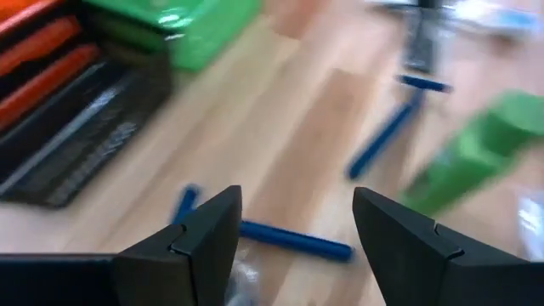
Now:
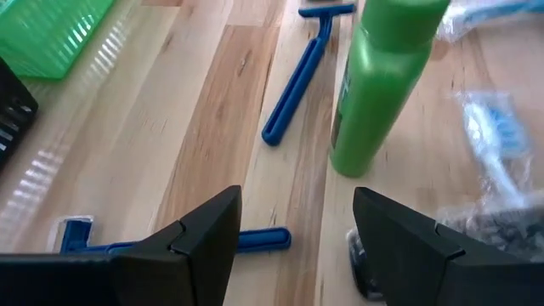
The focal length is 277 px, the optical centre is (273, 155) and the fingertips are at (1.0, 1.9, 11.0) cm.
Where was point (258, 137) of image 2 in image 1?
[341, 169]
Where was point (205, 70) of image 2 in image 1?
[309, 99]
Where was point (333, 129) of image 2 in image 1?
[410, 185]
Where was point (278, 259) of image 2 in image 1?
[338, 269]
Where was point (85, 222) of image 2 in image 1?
[195, 193]
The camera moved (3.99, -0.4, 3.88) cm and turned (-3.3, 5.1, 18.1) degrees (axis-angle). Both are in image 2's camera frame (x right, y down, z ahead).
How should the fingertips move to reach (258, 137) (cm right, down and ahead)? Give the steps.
In image 1: (341, 169)
Lens distortion: small
Without the rotation = (341, 169) rotated by (3.3, -5.1, -18.1) degrees = (314, 136)
Disparity in x = 314 − 258 = 56 px
Pixels from centre = 314 − 273 = 41 px
Depth = (focal length × move right − pixels from centre × move ahead) ÷ disparity = (277 × 3.99 − 41 × 3.88) ÷ 56 = (1105.23 − 159.08) ÷ 56 = 946.15 ÷ 56 = 16.9 cm
Right of the camera = (x − centre x) × depth ÷ focal length = (258 − 273) × 16.9 ÷ 277 = -0.9 cm
Down from the camera = (y − centre y) × depth ÷ focal length = (137 − 155) × 16.9 ÷ 277 = -1.1 cm
From the fingertips = (right, down, depth) − fingertips = (-0.9, -1.1, 16.9) − (1.0, 1.9, 11.0) = (-1.9, -3.0, 5.9) cm
Between the fingers? no
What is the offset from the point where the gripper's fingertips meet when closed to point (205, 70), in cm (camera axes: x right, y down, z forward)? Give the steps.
In image 1: (309, 99)
Lens distortion: small
Without the rotation = (309, 99) rotated by (3.3, -5.1, -18.1) degrees = (263, 78)
Disparity in x = 263 − 205 = 58 px
Pixels from centre = 263 − 273 = -10 px
Depth = (focal length × move right − pixels from centre × move ahead) ÷ disparity = (277 × 3.99 − (-10) × 3.88) ÷ 58 = (1105.23 − (-38.8)) ÷ 58 = 1144.03 ÷ 58 = 19.7 cm
Right of the camera = (x − centre x) × depth ÷ focal length = (205 − 273) × 19.7 ÷ 277 = -4.8 cm
Down from the camera = (y − centre y) × depth ÷ focal length = (70 − 155) × 19.7 ÷ 277 = -6.0 cm
From the fingertips = (right, down, depth) − fingertips = (-4.8, -6.0, 19.7) − (1.0, 1.9, 11.0) = (-5.8, -7.9, 8.7) cm
Between the fingers? no
